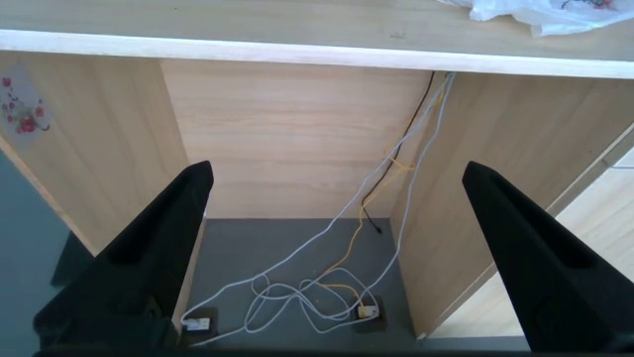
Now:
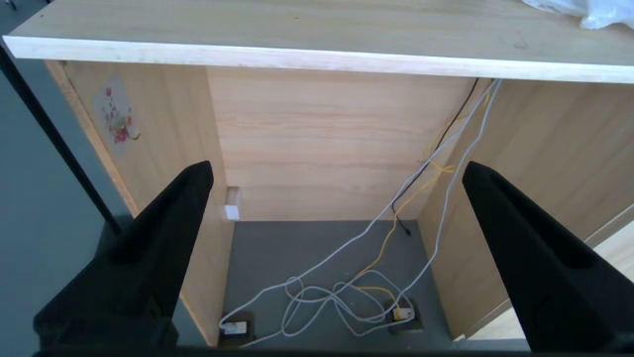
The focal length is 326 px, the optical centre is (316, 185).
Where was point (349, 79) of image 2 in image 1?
[303, 76]
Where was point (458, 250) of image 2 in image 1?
[420, 248]
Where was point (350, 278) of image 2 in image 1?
[317, 275]
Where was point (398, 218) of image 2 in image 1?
[368, 216]
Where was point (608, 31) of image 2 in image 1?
[501, 23]
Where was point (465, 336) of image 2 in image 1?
[426, 334]
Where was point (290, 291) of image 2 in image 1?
[256, 287]
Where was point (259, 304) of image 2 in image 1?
[221, 301]
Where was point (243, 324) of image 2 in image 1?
[206, 320]
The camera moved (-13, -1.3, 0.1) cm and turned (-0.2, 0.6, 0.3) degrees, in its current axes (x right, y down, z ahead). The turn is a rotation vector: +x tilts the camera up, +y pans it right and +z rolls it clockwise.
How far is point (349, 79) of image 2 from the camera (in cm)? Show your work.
In image 1: (303, 76)
Lens distortion: small
Corrected for the turn = (303, 76) rotated by (0.2, -0.6, -0.3) degrees = (299, 75)
Shift in x = 299 - 349 = -50 px
Pixels from centre = 299 - 316 = -17 px
Depth = (focal length · move right - pixels from centre · move ahead) / shift = (326 · (-13) - (-17) · 0.1) / (-50) = (-4238 - (-1.7)) / (-50) = -4236.3 / (-50) = 84.7 cm
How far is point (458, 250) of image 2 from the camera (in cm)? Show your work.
In image 1: (420, 248)
Lens distortion: small
Corrected for the turn = (420, 248) rotated by (0.2, -0.6, -0.3) degrees = (417, 246)
Shift in x = 417 - 458 = -41 px
Pixels from centre = 417 - 316 = 101 px
Depth = (focal length · move right - pixels from centre · move ahead) / shift = (326 · (-13) - 101 · 0.1) / (-41) = (-4238 - 10.1) / (-41) = -4248.1 / (-41) = 103.6 cm
